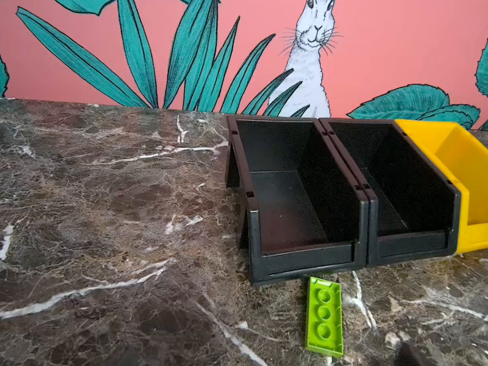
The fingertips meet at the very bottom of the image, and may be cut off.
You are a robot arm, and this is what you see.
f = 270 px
| forward distance from fingertips along the tool axis to the outer black bin seen at (306, 205) | 10 inches. |
| the outer black bin seen at (306, 205) lateral side relative to the gripper | Right. |
| the green lego seen at (324, 339) distance (gripper tips) | 6 inches. |
